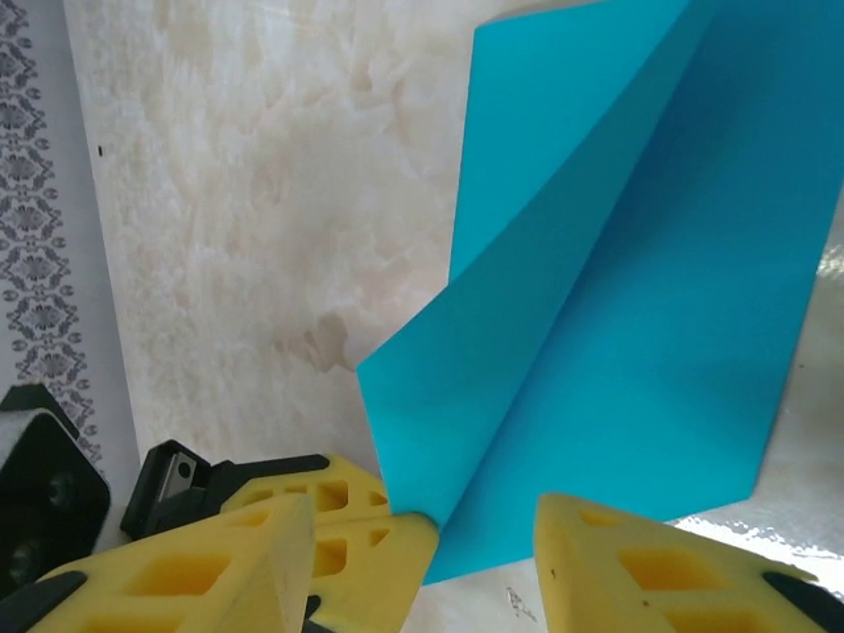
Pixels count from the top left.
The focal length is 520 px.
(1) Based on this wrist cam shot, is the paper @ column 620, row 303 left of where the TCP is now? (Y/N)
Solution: N
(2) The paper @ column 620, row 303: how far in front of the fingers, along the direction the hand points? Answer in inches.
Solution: around 1.7 inches
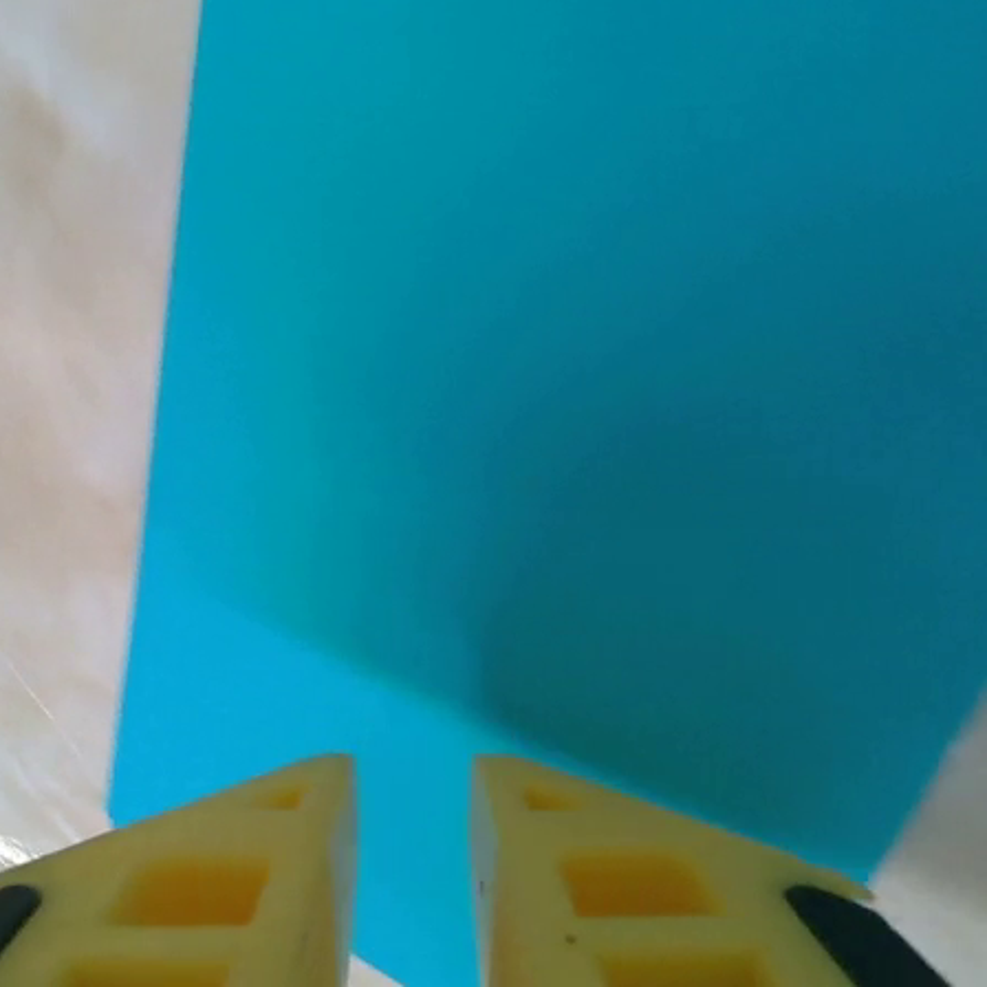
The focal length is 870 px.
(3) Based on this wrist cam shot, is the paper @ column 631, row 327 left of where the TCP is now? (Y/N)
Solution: N
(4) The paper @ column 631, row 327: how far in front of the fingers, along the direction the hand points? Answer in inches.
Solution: around 0.5 inches
